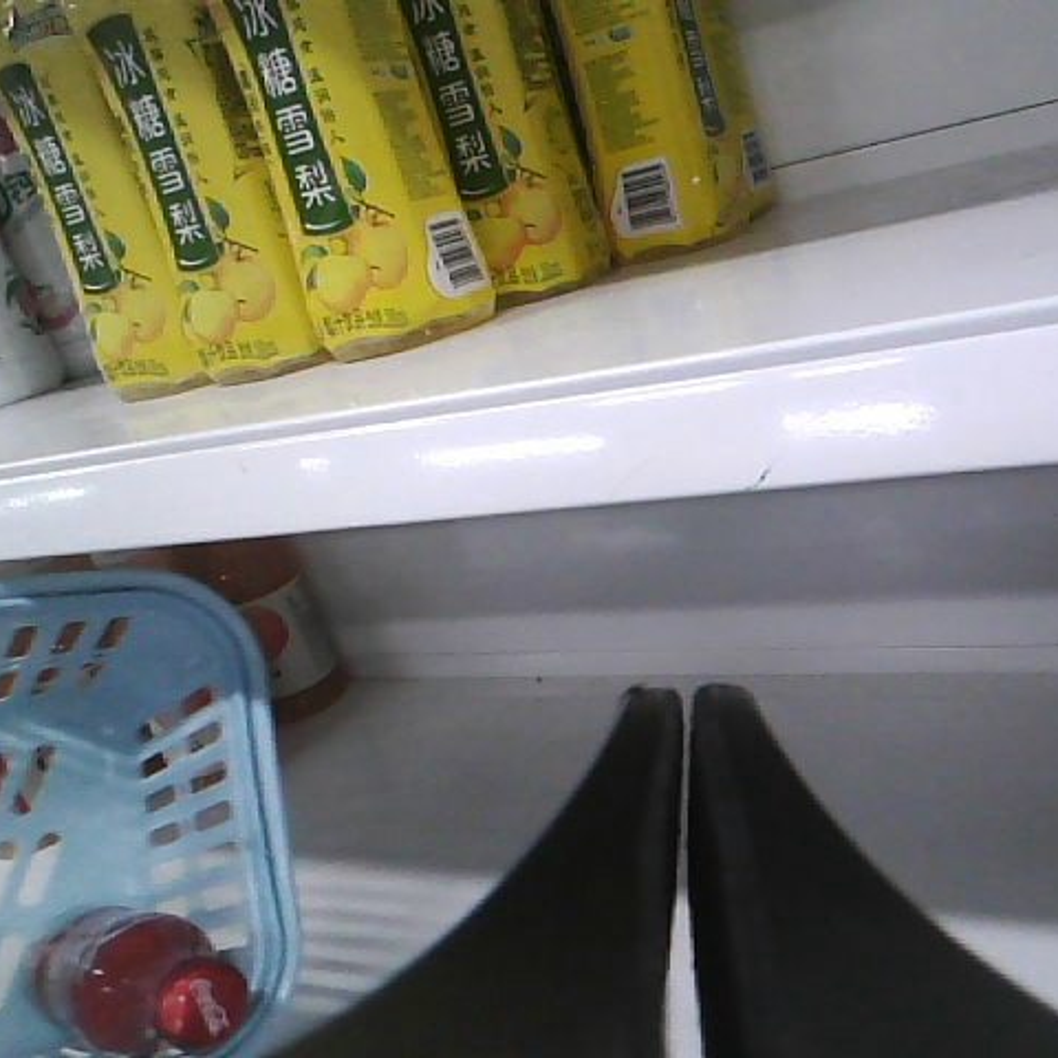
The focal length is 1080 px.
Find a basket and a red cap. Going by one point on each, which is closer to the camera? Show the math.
Basket: at (126, 787), depth ≈ 57.0 cm
Red cap: at (201, 1008), depth ≈ 45.2 cm
Compare the depths: 45.2 < 57.0
Closer: red cap
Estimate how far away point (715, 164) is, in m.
0.487
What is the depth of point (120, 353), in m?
0.463
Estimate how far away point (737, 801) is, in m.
0.091
